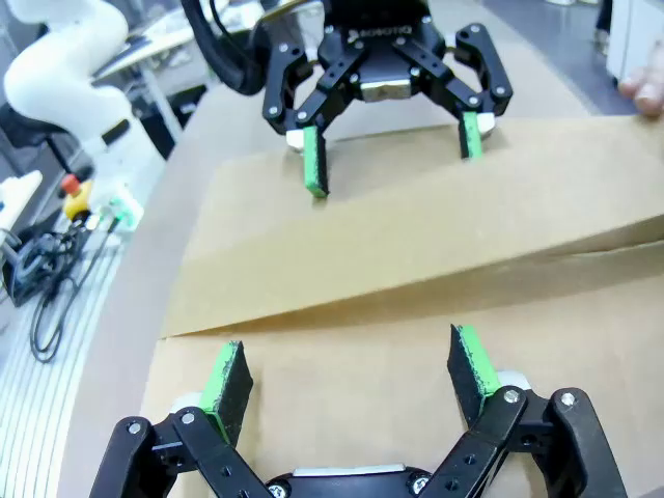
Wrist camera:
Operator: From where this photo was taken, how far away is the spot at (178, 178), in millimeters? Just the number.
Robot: 464
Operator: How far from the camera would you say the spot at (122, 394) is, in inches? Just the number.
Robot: 11.0
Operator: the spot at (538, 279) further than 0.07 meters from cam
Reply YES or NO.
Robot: YES
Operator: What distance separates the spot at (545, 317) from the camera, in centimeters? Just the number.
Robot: 14.7
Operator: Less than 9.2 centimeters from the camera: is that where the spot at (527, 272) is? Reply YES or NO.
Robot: NO
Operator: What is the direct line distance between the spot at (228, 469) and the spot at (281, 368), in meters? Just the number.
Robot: 0.085
